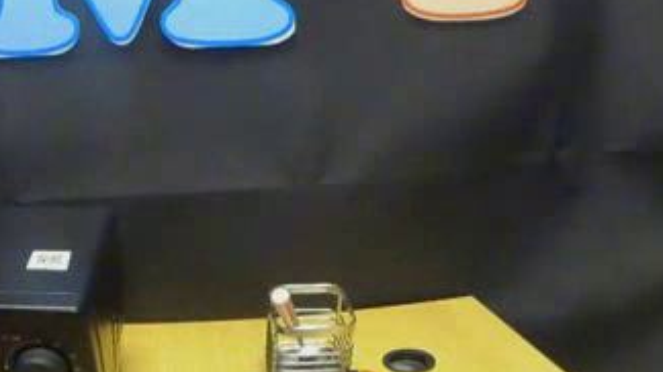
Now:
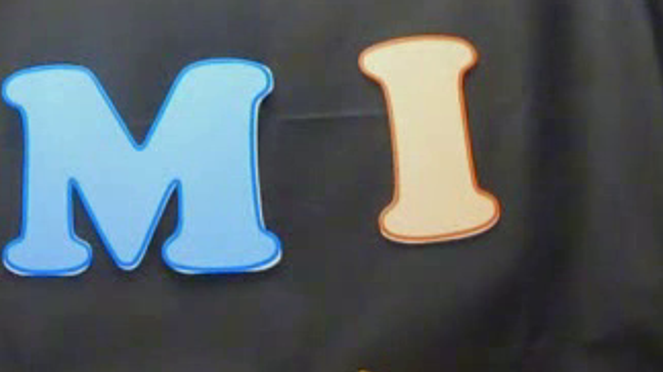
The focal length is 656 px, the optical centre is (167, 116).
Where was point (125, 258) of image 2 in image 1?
[119, 31]
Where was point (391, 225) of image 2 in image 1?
[414, 0]
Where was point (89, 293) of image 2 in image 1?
[77, 75]
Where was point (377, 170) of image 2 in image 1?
out of view
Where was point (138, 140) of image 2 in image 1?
out of view
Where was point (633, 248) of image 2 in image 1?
[660, 57]
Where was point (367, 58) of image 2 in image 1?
out of view
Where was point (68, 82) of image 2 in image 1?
out of view
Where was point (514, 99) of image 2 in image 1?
out of view
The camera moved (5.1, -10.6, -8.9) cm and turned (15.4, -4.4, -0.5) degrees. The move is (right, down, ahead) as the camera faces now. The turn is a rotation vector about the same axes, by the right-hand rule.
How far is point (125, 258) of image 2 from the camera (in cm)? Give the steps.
In image 1: (119, 31)
Lens distortion: too large to triangulate
Depth ≈ 74.8 cm
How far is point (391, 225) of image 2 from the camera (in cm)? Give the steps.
In image 1: (414, 0)
Lens distortion: too large to triangulate
Depth ≈ 73.8 cm
